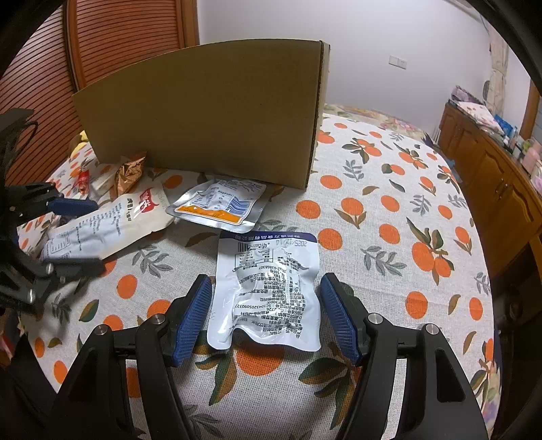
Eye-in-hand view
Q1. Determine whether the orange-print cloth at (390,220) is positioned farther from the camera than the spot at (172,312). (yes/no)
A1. yes

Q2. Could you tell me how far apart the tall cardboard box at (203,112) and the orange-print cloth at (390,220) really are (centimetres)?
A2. approx. 17.7 cm

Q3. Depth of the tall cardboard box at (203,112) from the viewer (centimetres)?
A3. approx. 14.2 cm

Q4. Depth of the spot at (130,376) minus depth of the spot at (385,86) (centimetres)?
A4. approx. -130.0 cm

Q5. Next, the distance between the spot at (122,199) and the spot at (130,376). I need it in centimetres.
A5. approx. 15.4 cm

